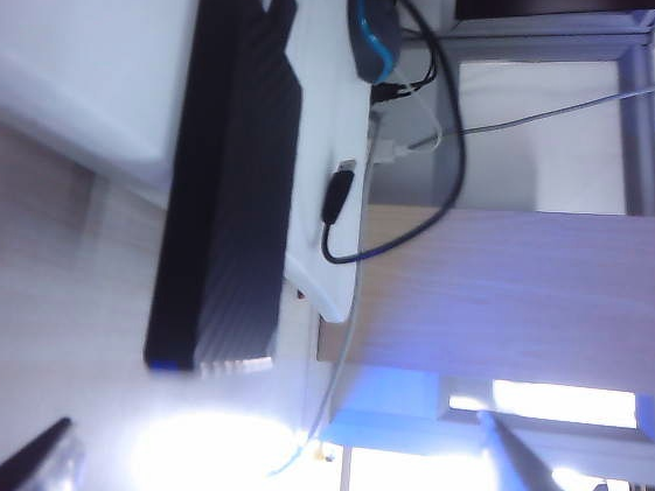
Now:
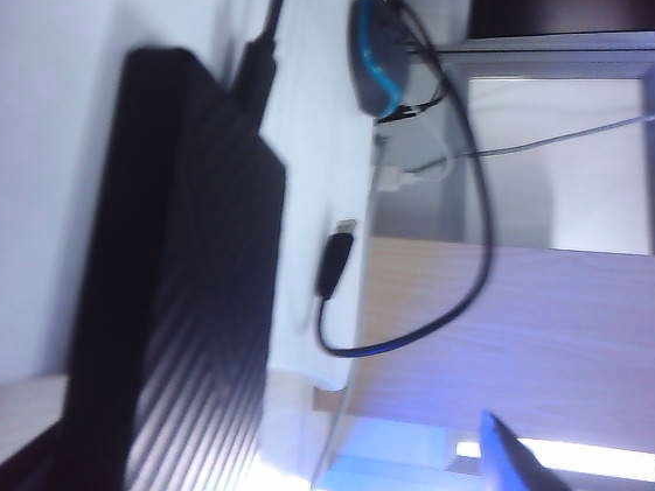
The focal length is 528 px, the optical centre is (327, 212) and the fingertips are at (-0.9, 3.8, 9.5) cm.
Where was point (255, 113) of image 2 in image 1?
[282, 35]
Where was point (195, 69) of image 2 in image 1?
out of view
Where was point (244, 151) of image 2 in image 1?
[276, 59]
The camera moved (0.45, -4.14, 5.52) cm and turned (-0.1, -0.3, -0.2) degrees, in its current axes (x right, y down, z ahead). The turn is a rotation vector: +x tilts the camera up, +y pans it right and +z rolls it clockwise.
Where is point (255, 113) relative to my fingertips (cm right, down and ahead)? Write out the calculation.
Same point in image 1: (282, 35)
Lens distortion: small
With the camera's turn undone = (282, 35) rotated by (0.1, 0.3, 0.2) degrees = (285, 34)
Disparity in y = 34 - 113 = -79 px
Pixels from centre = 34 - 212 = -178 px
Depth = (focal length · move down - pixels from centre · move ahead) / disparity = (528 · (-4.14) - (-178) · 5.52) / (-79) = (-2185.92 - (-982.56)) / (-79) = -1203.36 / (-79) = 15.2 cm
Right of the camera = (x - centre x) · depth / focal length = (255 - 327) · 15.2 / 528 = -2.1 cm
Down from the camera = (y - centre y) · depth / focal length = (113 - 212) · 15.2 / 528 = -2.9 cm
From the fingertips = (right, down, depth) - fingertips = (-2.1, -2.9, 15.2) - (-0.9, 3.8, 9.5) = (-1.2, -6.7, 5.7) cm
Between the fingers? no
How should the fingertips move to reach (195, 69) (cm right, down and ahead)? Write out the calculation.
Same point in image 1: out of view, so can't triangulate
Depth ≈ 11.3 cm
Right of the camera = (x - centre x) · depth / focal length = (195 - 327) · 11.3 / 528 = -2.8 cm
Down from the camera = (y - centre y) · depth / focal length = (69 - 212) · 11.3 / 528 = -3.1 cm
From the fingertips = (right, down, depth) - fingertips = (-2.8, -3.1, 11.3) - (-0.9, 3.8, 9.5) = (-1.9, -6.9, 1.8) cm
Between the fingers? no
